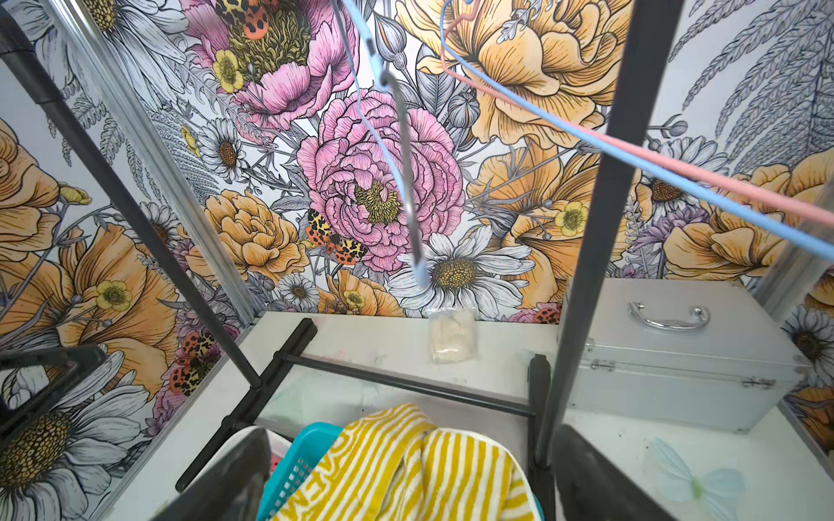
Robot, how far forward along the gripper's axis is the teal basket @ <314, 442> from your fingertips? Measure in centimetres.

The teal basket @ <314, 442> is 23.3 centimetres ahead.

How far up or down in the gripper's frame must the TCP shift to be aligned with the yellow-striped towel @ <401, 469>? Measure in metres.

The gripper should go 0.291 metres down.

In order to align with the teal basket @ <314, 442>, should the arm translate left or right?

The teal basket @ <314, 442>? left.

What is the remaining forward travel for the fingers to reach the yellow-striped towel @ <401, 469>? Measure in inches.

Close to 6.6 inches.

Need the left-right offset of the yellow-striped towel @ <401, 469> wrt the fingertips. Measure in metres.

0.013 metres left.

